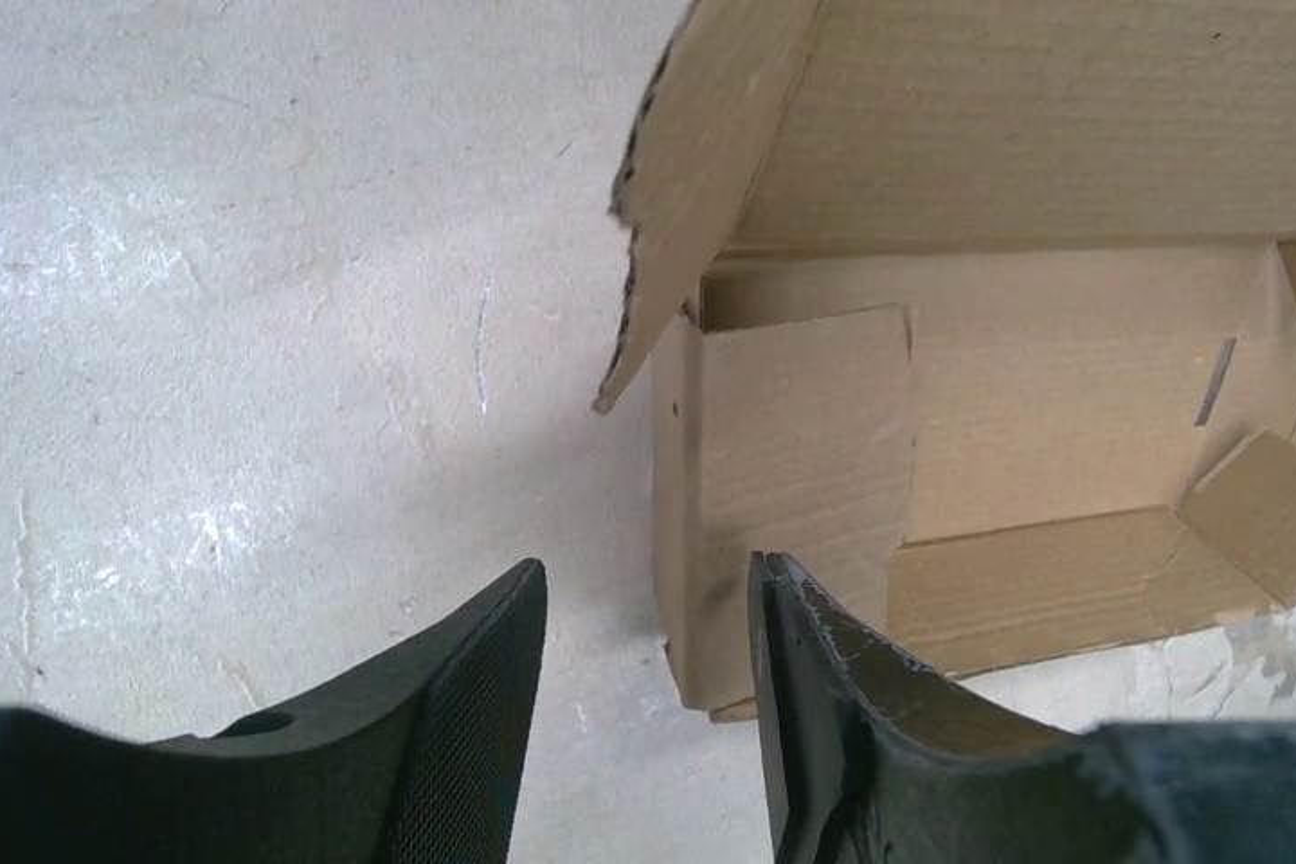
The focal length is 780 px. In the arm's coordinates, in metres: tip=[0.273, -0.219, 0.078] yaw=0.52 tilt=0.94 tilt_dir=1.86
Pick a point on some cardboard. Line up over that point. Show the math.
Cardboard: pixel (1039, 288)
Where the gripper would land: (595, 542)
Offset right in the image ≈ 0.110 m
Offset up in the image ≈ 0.068 m
Image right, in the arm's axes = (cos(yaw), sin(yaw)) = (cos(0.52), sin(0.52)) = (0.868, 0.497)
Image up, in the arm's axes = (-sin(yaw), cos(yaw)) = (-0.497, 0.868)
Move = offset right * image right + offset up * image up = 0.110 * (0.868, 0.497) + 0.068 * (-0.497, 0.868) = (0.062, 0.114) m
New position = tip + move = (0.273, -0.219) + (0.062, 0.114) = (0.335, -0.105) m
Distance to move = sqrt(0.062^2 + 0.114^2) = 0.130 m
Lined up to begin with (within 0.02 m)? 0.130 >= 0.02, so no
